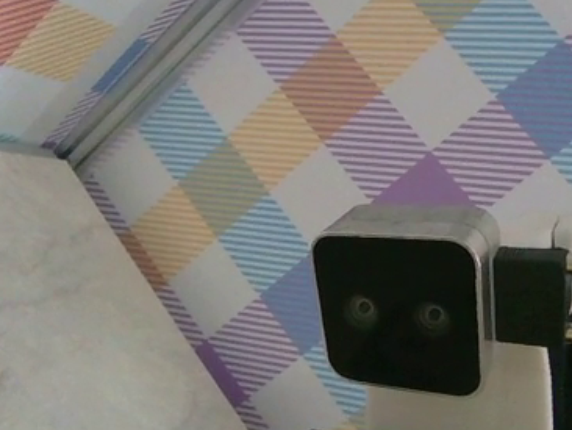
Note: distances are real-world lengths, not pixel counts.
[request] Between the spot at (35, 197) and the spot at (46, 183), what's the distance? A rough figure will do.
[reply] 0.04 m.
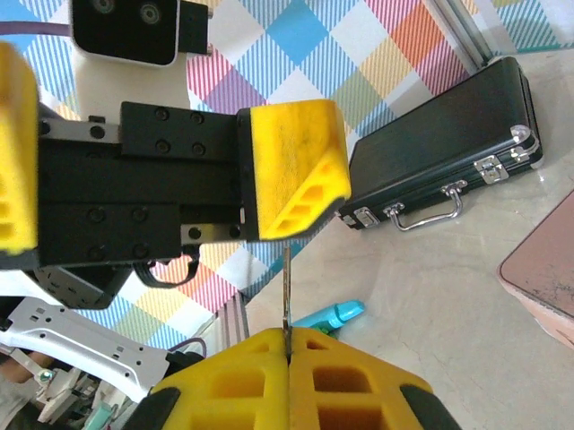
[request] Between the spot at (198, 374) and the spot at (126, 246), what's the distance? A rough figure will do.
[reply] 0.09 m.
